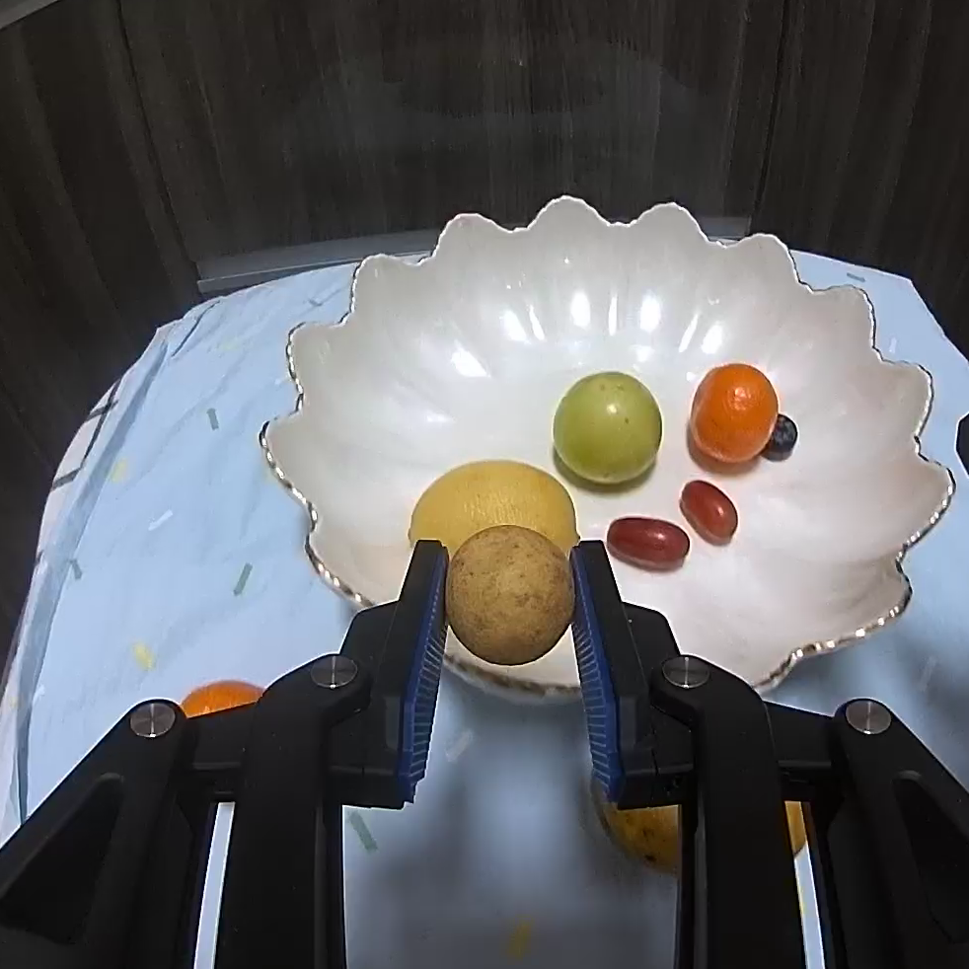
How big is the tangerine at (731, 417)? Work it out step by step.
Actual size ≈ 4.6 cm
Edges: (716, 461), (750, 365)
Size in the image = √((750 - 716)² + (461 - 365)²) = 102 px
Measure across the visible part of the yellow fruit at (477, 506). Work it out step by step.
Actual size ≈ 5.6 cm
Edges: (414, 507), (573, 506)
Size in the image = √((573 - 414)² + (507 - 506)²) = 159 px
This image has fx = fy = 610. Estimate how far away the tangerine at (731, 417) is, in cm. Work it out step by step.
Distance from the camera = focal length × actual size / size in the image = 610 × 4.6 / 102 = 27.5 cm
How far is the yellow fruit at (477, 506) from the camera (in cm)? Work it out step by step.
Distance from the camera = focal length × actual size / size in the image = 610 × 5.6 / 159 = 21.5 cm
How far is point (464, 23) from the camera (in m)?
0.42
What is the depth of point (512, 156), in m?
0.52
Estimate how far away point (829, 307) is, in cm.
27.9
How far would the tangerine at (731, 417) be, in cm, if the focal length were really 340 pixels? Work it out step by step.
Distance from the camera = focal length × actual size / size in the image = 340 × 4.6 / 102 = 15.3 cm
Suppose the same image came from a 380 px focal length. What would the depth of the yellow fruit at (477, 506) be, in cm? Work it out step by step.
Distance from the camera = focal length × actual size / size in the image = 380 × 5.6 / 159 = 13.4 cm
